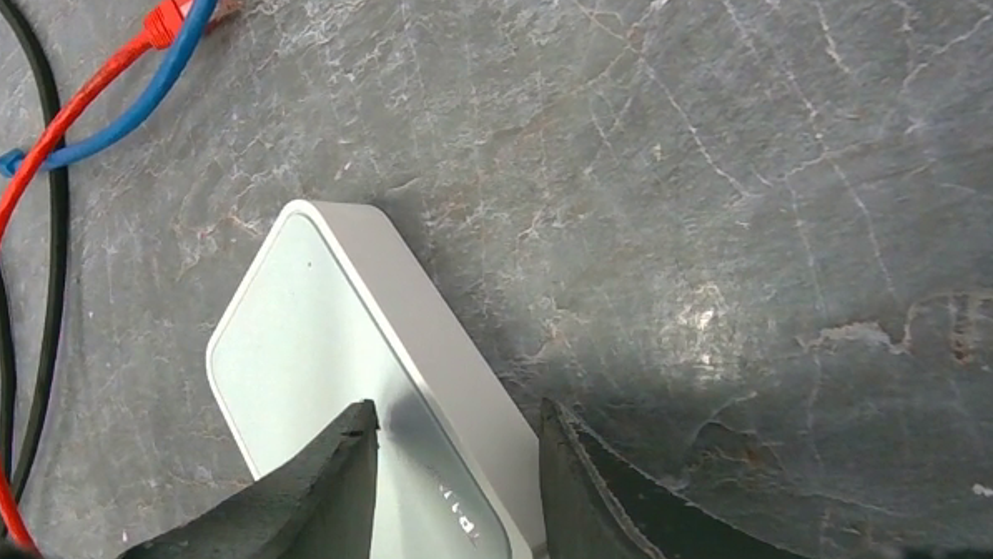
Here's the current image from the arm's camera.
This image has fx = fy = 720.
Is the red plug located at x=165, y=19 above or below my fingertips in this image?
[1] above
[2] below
1
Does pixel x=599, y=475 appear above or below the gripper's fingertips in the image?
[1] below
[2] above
1
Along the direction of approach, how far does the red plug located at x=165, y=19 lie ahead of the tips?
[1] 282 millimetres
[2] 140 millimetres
2
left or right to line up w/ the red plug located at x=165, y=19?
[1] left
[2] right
1
